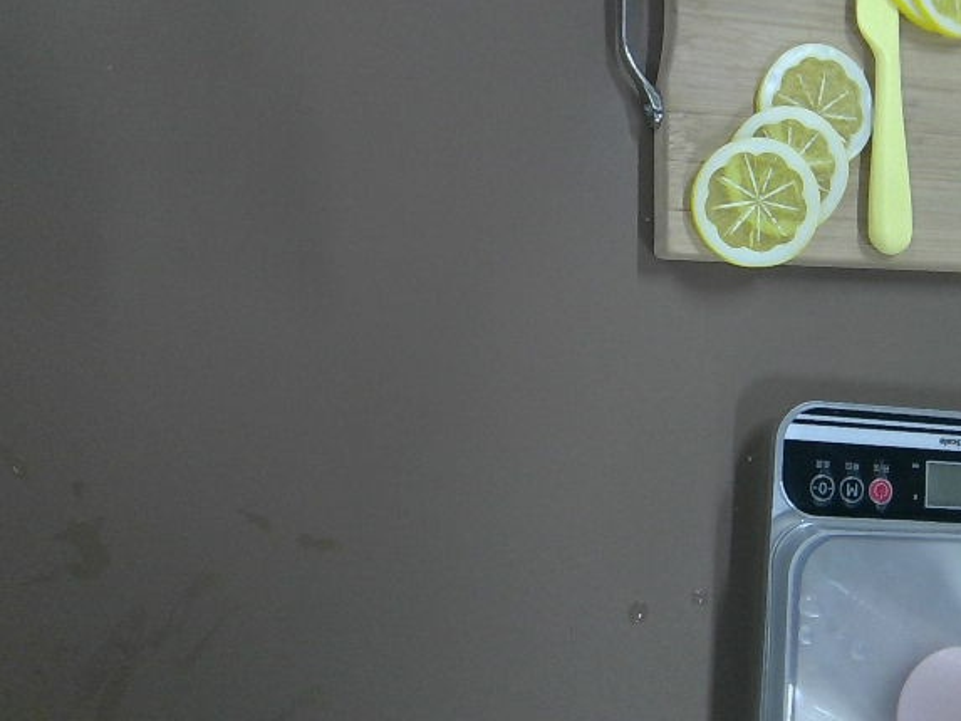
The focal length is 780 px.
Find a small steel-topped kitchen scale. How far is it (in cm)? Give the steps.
Position in the image: (911, 540)
Edges: (916, 409), (916, 664)
Size in pixels = 664 − 409 = 255 px
Physical size ≈ 11.0 cm
Distance = focal length × physical size / size in pixels = 780 × 11.0 / 255 = 33.6 cm
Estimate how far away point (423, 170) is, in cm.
34.2
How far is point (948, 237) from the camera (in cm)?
37.2
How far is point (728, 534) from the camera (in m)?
0.36
